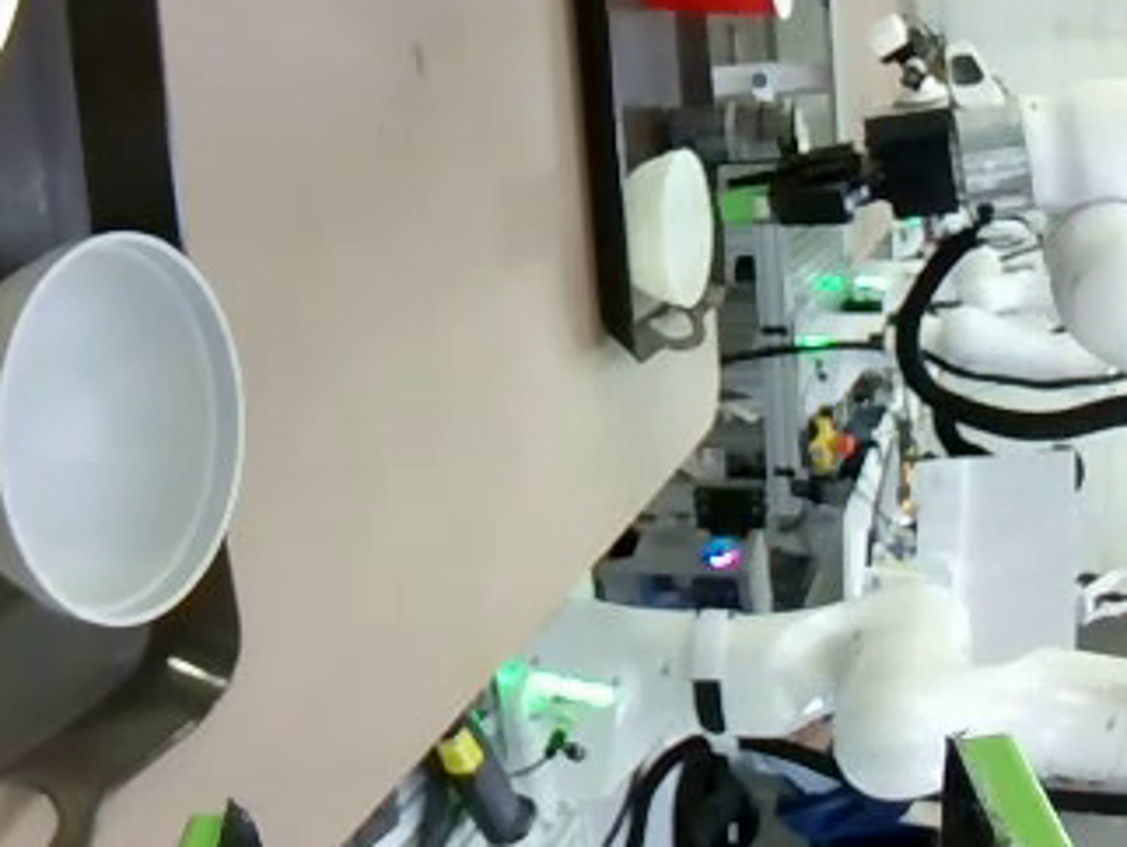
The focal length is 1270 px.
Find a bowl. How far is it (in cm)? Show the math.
Location: (92, 393)
Opposite edges: (89, 239), (89, 621)
Span in the image = 621 − 239 = 382 px
Real span ≈ 10.9 cm
Distance = focal length × real span ÷ span in the image = 1270 × 10.9 ÷ 382 = 36.2 cm
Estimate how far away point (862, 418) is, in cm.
273.7
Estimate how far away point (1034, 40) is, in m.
4.783
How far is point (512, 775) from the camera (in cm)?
101.4
